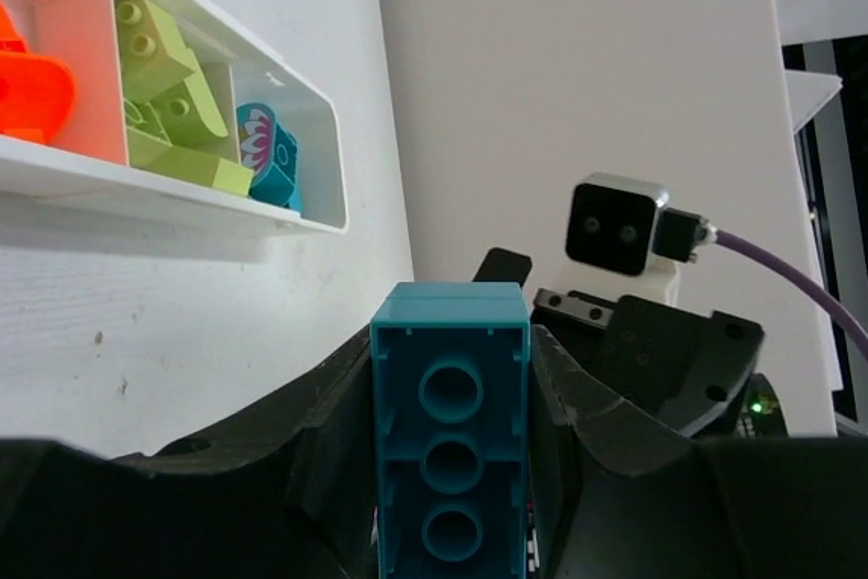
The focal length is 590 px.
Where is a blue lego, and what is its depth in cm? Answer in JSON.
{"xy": [449, 341], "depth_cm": 11.7}
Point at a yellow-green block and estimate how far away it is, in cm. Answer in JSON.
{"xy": [159, 61], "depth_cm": 24.5}
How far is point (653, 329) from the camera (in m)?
0.25
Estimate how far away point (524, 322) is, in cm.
11.6
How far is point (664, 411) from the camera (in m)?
0.21
